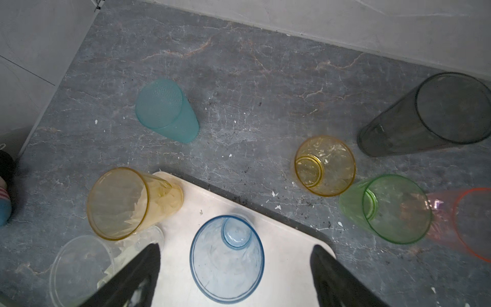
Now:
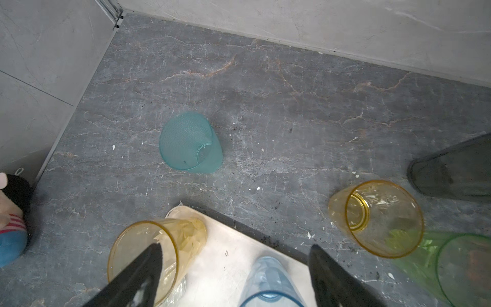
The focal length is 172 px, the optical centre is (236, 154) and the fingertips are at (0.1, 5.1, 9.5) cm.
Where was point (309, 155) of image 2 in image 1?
[275, 125]
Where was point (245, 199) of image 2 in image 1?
[218, 165]
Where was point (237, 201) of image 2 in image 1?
[212, 167]
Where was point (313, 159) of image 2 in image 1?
[279, 128]
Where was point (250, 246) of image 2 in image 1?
[222, 205]
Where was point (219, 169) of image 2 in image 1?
[195, 139]
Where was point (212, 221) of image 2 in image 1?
[188, 184]
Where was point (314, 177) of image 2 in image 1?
[279, 144]
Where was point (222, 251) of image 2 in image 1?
[197, 210]
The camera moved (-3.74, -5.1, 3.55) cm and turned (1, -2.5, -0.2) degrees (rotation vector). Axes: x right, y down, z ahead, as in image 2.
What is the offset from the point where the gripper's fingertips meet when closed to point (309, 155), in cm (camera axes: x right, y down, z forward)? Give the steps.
In image 1: (275, 125)
Lens distortion: small, but non-square pixels can throw off triangulation
Estimated depth ≈ 31.8 cm
Right of the camera = (x - centre x) · depth / focal length = (309 - 236) · 31.8 / 172 = 13.5 cm
Down from the camera = (y - centre y) · depth / focal length = (155 - 154) · 31.8 / 172 = 0.2 cm
From the fingertips = (right, down, depth) - fingertips = (13.5, 0.2, 31.8) - (0.1, 5.1, 9.5) = (13.4, -4.9, 22.3) cm
Is that point where the fingertips would close? no
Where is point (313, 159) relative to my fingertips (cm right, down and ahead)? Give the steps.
In image 1: (279, 128)
Lens distortion: small, but non-square pixels can throw off triangulation
Estimated depth ≈ 31.6 cm
Right of the camera = (x - centre x) · depth / focal length = (313 - 236) · 31.6 / 172 = 14.1 cm
Down from the camera = (y - centre y) · depth / focal length = (159 - 154) · 31.6 / 172 = 0.9 cm
From the fingertips = (right, down, depth) - fingertips = (14.1, 0.9, 31.6) - (0.1, 5.1, 9.5) = (14.0, -4.2, 22.1) cm
Is that point where the fingertips would close? no
